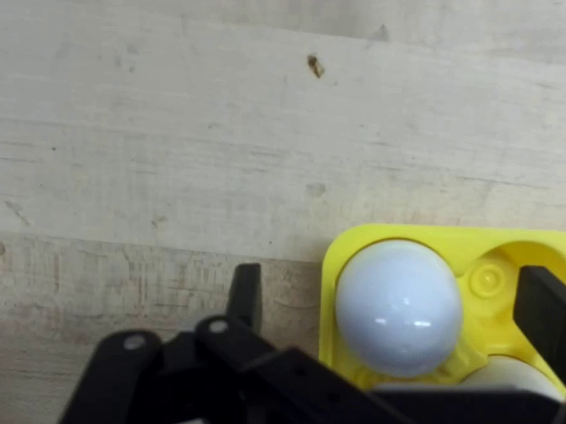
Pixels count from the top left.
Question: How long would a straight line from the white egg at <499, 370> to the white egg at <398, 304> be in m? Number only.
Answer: 0.061

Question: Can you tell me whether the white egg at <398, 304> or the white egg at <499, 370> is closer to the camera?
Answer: white egg at <398, 304>

